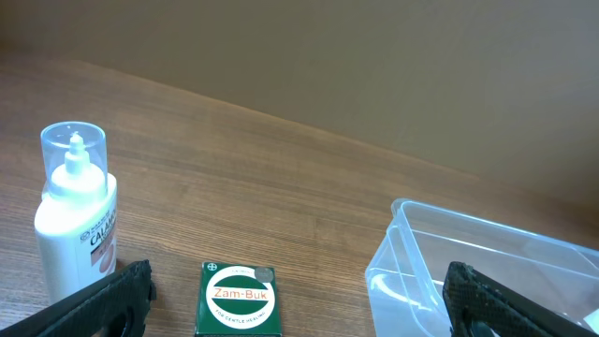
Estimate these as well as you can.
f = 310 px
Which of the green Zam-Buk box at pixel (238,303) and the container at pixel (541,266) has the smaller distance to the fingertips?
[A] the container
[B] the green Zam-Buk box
B
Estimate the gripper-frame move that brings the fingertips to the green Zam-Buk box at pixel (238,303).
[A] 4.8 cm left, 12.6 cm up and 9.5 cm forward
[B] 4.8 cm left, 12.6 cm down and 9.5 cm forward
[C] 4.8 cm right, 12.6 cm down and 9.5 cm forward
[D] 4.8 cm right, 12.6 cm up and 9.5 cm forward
B
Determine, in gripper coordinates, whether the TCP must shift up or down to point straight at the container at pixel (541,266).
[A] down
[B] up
A
